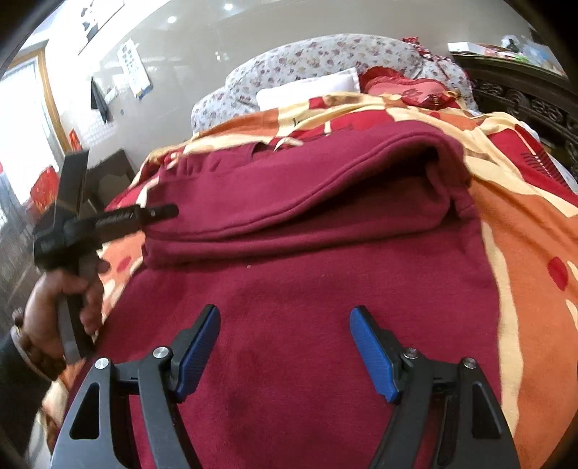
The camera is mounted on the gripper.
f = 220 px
(1) Depth to the garment at <289, 361>, please. (in cm)
Solution: Roughly 10.9 cm.
(2) What's the z-distance of the point at <292, 343> from the camera, in cm?
Solution: Roughly 11.6 cm.
(3) Which one is more distant from the lens: the point at <145, 316> or the point at <407, 355>?
Solution: The point at <145, 316>.
(4) How far off is the garment at <289, 361> from the point at <145, 316>, in cm?
Solution: Roughly 14.8 cm.
(5) Is the point at <465, 214> nearer the camera than the point at <198, 296>, or is it the reverse?
Solution: The point at <465, 214>.
(6) Estimate the distance between the camera and the point at <185, 85>. (in cm)
Solution: Roughly 98.4 cm.
(7) The point at <407, 355> to the point at <198, 296>, how far, in cm?
Solution: Roughly 15.4 cm.
